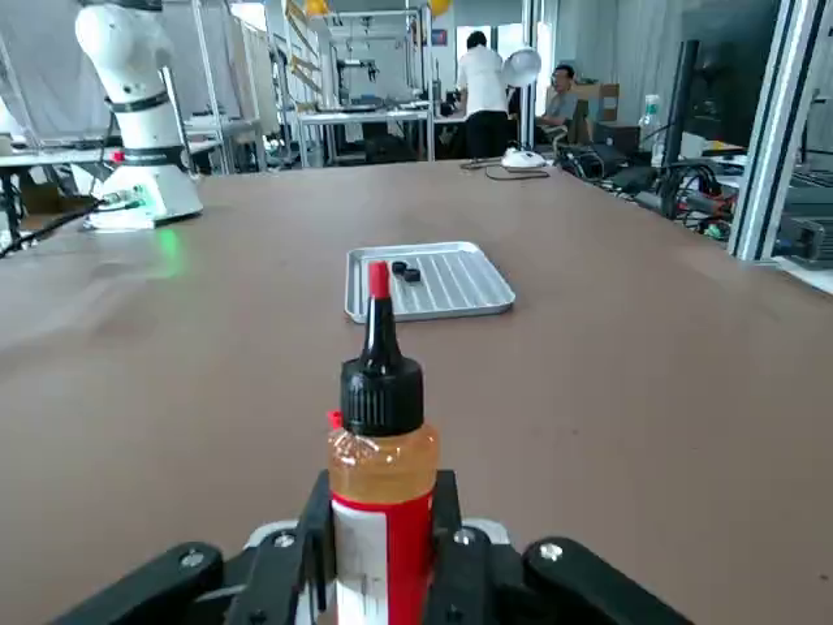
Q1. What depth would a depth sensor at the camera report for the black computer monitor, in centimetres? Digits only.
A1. 111.4

